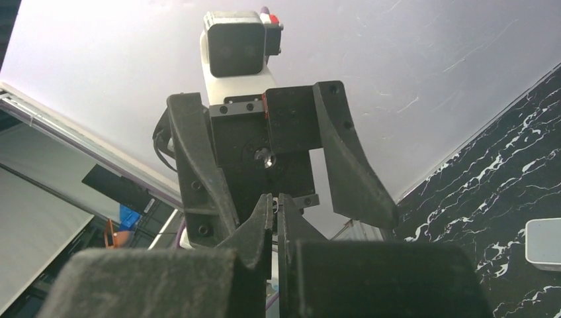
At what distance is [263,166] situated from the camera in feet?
0.691

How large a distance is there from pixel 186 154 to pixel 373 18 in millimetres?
573

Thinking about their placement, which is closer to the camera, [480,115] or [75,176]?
[480,115]

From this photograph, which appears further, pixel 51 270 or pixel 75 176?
pixel 75 176

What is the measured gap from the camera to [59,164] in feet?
9.316

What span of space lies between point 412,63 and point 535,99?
0.807 feet

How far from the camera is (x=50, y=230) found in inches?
99.19

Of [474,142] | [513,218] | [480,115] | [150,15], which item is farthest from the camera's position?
[480,115]

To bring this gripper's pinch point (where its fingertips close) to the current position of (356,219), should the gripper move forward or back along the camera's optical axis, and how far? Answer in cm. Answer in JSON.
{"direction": "forward", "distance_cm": 3.1}

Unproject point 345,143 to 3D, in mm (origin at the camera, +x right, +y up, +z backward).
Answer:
(41, 12, -186)

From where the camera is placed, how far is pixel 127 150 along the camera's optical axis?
0.741 meters

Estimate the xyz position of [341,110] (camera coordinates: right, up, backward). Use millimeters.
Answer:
(44, 37, -207)

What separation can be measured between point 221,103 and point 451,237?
541 mm

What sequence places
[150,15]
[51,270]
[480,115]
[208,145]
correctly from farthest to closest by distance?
[51,270] > [480,115] > [150,15] > [208,145]

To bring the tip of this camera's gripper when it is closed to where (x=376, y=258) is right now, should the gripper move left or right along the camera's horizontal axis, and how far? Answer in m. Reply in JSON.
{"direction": "right", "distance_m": 0.019}

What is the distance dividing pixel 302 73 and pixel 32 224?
117.10 inches

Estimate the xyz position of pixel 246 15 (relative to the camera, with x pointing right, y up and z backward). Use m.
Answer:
(-0.025, 0.106, -0.208)

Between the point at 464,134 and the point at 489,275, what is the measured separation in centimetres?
36.0

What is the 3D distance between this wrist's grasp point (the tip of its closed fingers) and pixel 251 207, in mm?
57

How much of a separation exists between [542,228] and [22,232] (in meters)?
3.300

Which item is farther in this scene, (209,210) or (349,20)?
(349,20)

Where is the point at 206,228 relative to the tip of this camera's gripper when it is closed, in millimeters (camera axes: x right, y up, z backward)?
(-41, -26, -38)

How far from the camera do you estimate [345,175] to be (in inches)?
7.26

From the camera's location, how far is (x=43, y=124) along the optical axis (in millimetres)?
678

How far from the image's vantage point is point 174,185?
74.8 cm

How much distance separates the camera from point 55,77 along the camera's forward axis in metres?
0.656

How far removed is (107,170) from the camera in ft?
2.526
